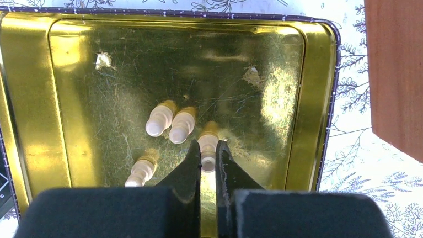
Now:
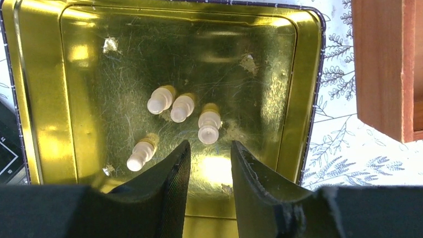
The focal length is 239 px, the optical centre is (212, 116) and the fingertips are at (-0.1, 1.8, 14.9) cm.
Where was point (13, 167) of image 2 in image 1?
[5, 192]
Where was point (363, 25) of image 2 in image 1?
[379, 34]
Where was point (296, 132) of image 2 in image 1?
[306, 149]
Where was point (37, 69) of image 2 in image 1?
[24, 90]
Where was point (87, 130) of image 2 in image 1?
[82, 150]
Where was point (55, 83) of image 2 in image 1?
[46, 103]
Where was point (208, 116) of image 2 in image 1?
[209, 139]
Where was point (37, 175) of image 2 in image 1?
[26, 199]
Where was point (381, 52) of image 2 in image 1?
[401, 64]
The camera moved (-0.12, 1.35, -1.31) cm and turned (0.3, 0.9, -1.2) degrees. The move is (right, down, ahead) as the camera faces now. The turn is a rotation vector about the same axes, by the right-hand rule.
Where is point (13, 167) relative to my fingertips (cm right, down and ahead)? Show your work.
Match in image 1: (5, 192)
Lens distortion: small
With the camera's turn undone = (5, 192) rotated by (-0.3, -0.9, 1.2) degrees = (-4, 190)
Shift in y = 190 - 167 = 23 px
Pixels from centre = 190 - 116 = 74 px
Depth = (focal length * move down - pixels from centre * move ahead) / shift = (239 * 1.35 - 74 * (-1.31)) / 23 = (322.65 - (-96.94)) / 23 = 419.59 / 23 = 18.2 cm
Right of the camera ≈ -15.3 cm
Down from the camera ≈ 4.0 cm
From the fingertips = (right, down, depth) - fingertips = (-15.3, 4.0, 18.2) - (-0.1, 1.8, 14.9) = (-15.2, 2.2, 3.3) cm
If I closed now, would that point be between the fingertips? no
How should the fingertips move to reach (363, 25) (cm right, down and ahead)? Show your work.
Match in image 1: (379, 34)
Lens distortion: small
With the camera's turn undone = (379, 34) rotated by (-0.3, -0.9, 1.2) degrees = (375, 40)
Shift in y = 40 - 25 = 15 px
Pixels from centre = 40 - 116 = -76 px
Depth = (focal length * move down - pixels from centre * move ahead) / shift = (239 * 1.35 - (-76) * (-1.31)) / 15 = (322.65 - 99.56) / 15 = 223.09 / 15 = 14.9 cm
Right of the camera = (x - centre x) * depth / focal length = (363 - 212) * 14.9 / 239 = 9.4 cm
Down from the camera = (y - centre y) * depth / focal length = (25 - 116) * 14.9 / 239 = -5.7 cm
From the fingertips = (right, down, depth) - fingertips = (9.4, -5.7, 14.9) - (-0.1, 1.8, 14.9) = (9.5, -7.5, 0.0) cm
If I closed now, would that point be between the fingertips? no
